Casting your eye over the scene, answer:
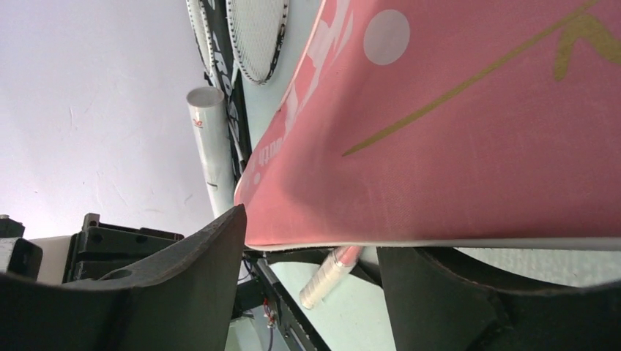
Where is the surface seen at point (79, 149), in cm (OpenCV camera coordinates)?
(-58.1, -6.5, 77.7)

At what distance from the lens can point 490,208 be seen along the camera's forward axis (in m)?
0.090

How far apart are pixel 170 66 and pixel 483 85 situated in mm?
883

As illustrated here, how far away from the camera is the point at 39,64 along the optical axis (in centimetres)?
71.0

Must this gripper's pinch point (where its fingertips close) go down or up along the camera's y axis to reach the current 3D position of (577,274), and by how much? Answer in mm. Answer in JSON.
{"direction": "down", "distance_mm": 26}

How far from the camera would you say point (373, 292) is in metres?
0.296

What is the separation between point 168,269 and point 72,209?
36.51 inches

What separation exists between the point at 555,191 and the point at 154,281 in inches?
3.82

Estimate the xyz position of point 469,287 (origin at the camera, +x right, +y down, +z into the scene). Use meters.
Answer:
(0.030, 0.022, 0.061)

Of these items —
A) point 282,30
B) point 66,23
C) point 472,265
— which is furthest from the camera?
point 66,23

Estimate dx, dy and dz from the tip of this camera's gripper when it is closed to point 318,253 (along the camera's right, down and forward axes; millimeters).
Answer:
(9, 81, 246)

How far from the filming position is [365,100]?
0.145 m

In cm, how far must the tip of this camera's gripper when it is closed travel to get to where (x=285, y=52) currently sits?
26.0

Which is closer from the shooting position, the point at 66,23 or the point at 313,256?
the point at 313,256

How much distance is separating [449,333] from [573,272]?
108mm

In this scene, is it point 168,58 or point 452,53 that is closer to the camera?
point 452,53

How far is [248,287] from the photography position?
0.705 meters

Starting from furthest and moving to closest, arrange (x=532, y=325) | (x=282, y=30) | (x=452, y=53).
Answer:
(x=282, y=30)
(x=452, y=53)
(x=532, y=325)

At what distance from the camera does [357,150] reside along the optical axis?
141 mm

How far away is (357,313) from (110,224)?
0.843 feet

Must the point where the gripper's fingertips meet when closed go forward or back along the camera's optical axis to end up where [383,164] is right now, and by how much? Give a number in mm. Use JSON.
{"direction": "back", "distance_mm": 23}

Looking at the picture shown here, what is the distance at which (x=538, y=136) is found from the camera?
88 millimetres

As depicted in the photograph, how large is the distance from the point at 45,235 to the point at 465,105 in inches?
39.59

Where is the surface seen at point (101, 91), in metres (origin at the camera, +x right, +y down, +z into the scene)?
(-0.523, -0.208, 0.772)

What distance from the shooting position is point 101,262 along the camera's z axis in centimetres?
25.6

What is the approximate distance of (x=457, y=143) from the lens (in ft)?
0.341

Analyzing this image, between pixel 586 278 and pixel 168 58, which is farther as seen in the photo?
pixel 168 58
